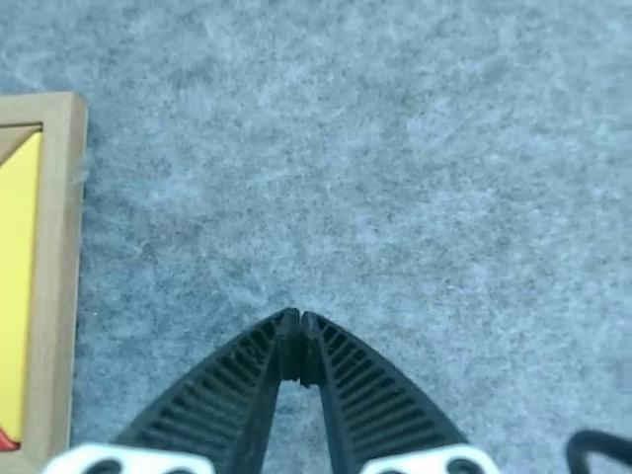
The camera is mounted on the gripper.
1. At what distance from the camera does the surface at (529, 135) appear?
around 14.1 cm
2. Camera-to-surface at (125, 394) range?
around 13.9 cm
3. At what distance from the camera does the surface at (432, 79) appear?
around 14.6 cm
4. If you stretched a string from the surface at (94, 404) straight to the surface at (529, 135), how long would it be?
around 16.0 cm
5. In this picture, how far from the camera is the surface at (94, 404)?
around 13.9 cm
